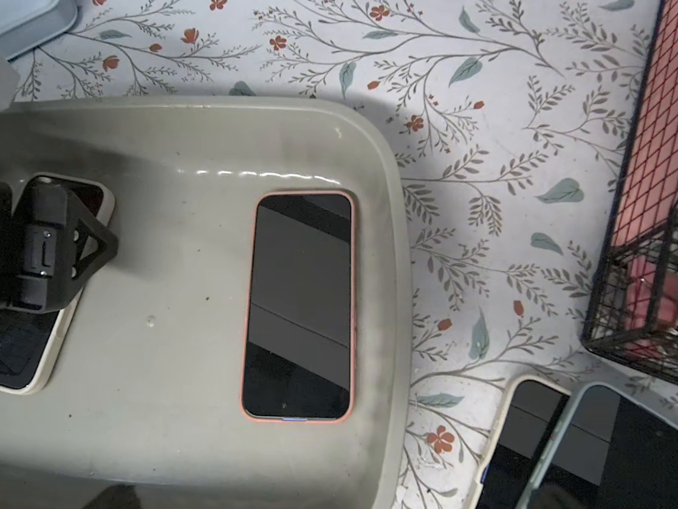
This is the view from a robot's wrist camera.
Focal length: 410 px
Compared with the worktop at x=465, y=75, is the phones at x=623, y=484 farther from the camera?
no
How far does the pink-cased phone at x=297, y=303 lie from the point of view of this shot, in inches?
11 in
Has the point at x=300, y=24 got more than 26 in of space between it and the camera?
no
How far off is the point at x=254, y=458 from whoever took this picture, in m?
0.26 m
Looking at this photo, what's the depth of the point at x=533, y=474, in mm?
233 mm
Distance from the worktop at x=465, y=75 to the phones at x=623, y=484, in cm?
29 cm
